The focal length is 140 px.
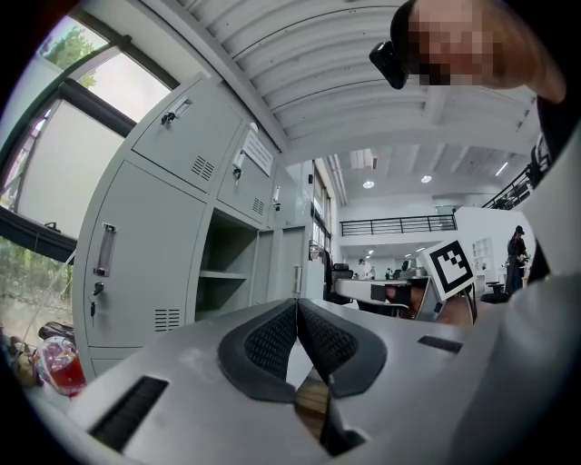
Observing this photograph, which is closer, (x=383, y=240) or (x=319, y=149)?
(x=319, y=149)

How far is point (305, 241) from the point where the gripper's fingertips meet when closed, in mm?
365

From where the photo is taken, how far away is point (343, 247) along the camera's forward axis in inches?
232.21

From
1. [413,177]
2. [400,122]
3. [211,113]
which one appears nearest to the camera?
[211,113]

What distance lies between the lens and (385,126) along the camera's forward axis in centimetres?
113.0

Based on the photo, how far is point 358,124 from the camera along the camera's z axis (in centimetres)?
128.3

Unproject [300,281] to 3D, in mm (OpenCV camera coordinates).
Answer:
(27, 163, 440)

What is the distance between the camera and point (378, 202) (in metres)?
5.634

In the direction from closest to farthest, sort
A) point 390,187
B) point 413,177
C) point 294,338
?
point 294,338
point 413,177
point 390,187

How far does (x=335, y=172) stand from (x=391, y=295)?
18.022 ft

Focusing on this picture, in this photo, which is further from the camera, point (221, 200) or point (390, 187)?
point (390, 187)

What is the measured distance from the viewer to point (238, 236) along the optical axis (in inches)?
26.71

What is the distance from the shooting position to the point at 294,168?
2063mm

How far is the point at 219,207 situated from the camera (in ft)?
1.398

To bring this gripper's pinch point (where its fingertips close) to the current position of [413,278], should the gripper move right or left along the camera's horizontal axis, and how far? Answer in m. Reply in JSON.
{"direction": "right", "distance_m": 0.146}

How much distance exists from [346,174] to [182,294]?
597.1cm

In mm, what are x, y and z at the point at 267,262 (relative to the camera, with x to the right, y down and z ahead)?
(-100, 126, 543)

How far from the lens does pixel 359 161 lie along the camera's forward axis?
14.637 feet

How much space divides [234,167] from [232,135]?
0.144m

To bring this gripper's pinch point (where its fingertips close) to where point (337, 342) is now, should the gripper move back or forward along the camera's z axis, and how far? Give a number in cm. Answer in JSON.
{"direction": "back", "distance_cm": 4.7}

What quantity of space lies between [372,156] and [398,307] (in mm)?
5524

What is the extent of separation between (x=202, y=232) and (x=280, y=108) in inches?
67.02

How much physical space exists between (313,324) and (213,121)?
0.630m

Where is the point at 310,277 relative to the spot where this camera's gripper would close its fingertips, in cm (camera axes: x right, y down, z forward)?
(11.9, 26.5, 81.7)

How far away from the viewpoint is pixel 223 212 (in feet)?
1.475

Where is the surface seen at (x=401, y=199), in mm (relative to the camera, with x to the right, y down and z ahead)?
(4979, -1483, 5173)

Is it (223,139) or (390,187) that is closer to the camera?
(223,139)
